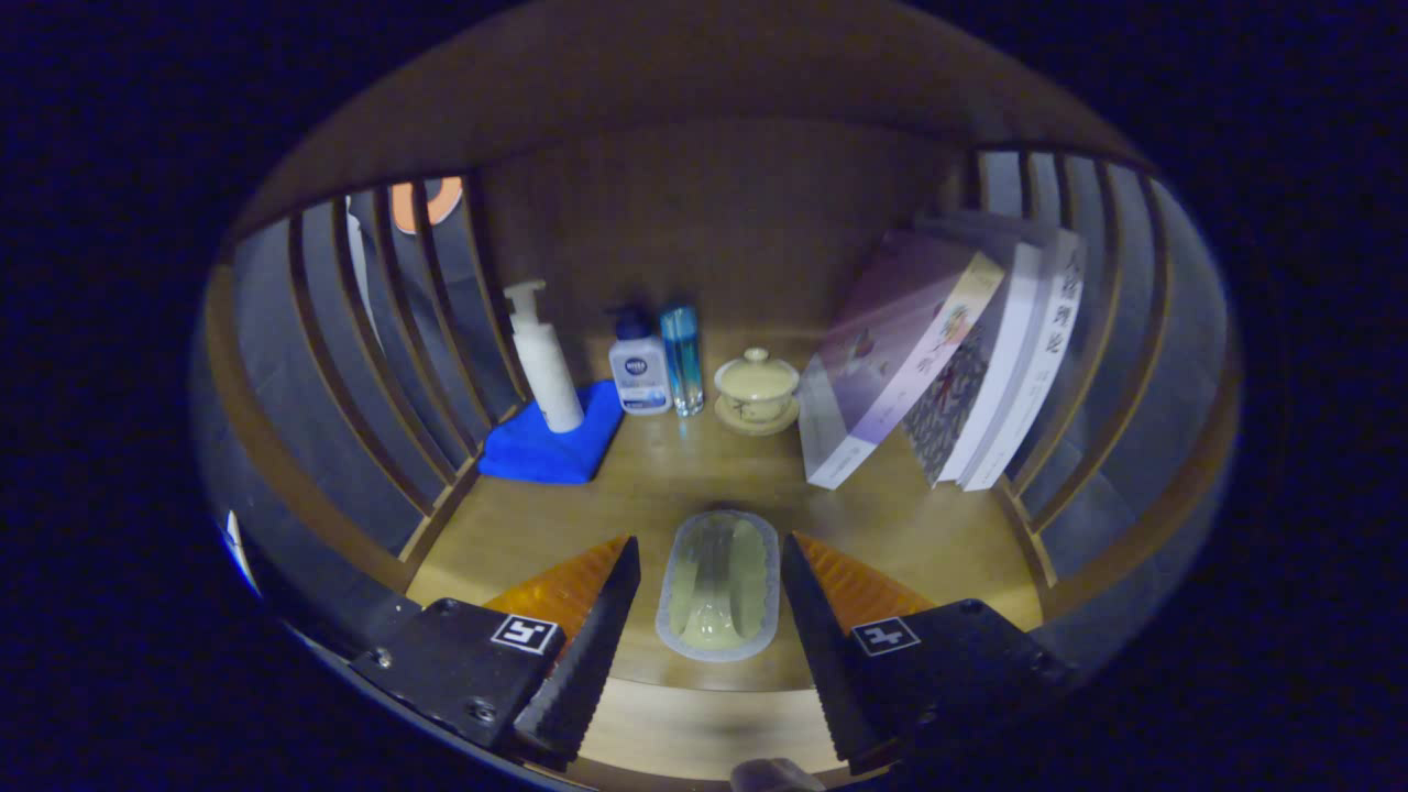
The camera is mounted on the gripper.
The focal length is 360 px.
The answer for where the blue cloth seen at 530,454 is vertically in the image relative to the slim blue bottle seen at 677,320 is down.
Shifting the small white bottle seen at 638,350 onto where the blue cloth seen at 530,454 is means going, along the camera's axes, 4 inches left, 5 inches down and 1 inch back.
